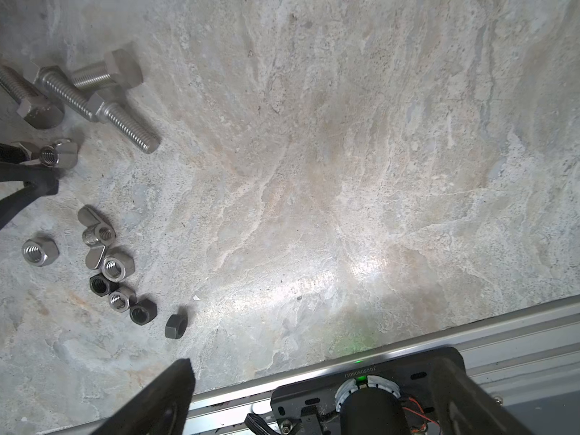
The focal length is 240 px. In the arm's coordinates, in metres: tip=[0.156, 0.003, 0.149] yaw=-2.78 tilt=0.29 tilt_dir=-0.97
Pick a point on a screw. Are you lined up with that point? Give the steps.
Screw: at (118, 70)
Going straight down, the gripper lands at: (317, 260)
Error right in the image ≈ -0.151 m
Error up in the image ≈ 0.148 m
Image right, in the arm's axes = (cos(yaw), sin(yaw)) = (cos(-2.78), sin(-2.78)) = (-0.935, -0.354)
Image up, in the arm's axes = (-sin(yaw), cos(yaw)) = (0.354, -0.935)
Move = error right * image right + error up * image up = -0.151 * (-0.935, -0.354) + 0.148 * (0.354, -0.935) = (0.194, -0.085) m
New position = tip + move = (0.156, 0.003) + (0.194, -0.085) = (0.350, -0.082) m
Length of the move = sqrt(0.194^2 + (-0.085)^2) = 0.212 m
Lined up (within 0.02 m)? 0.212 >= 0.02, so no
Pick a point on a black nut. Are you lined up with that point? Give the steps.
Black nut: at (142, 313)
Going straight down, the gripper lands at: (317, 260)
Error right in the image ≈ -0.176 m
Error up in the image ≈ -0.052 m
Image right, in the arm's axes = (cos(yaw), sin(yaw)) = (cos(-2.78), sin(-2.78)) = (-0.935, -0.354)
Image up, in the arm's axes = (-sin(yaw), cos(yaw)) = (0.354, -0.935)
Move = error right * image right + error up * image up = -0.176 * (-0.935, -0.354) + (-0.052) * (0.354, -0.935) = (0.146, 0.111) m
New position = tip + move = (0.156, 0.003) + (0.146, 0.111) = (0.302, 0.114) m
Length of the move = sqrt(0.146^2 + 0.111^2) = 0.183 m
Lined up (within 0.02 m)? 0.183 >= 0.02, so no
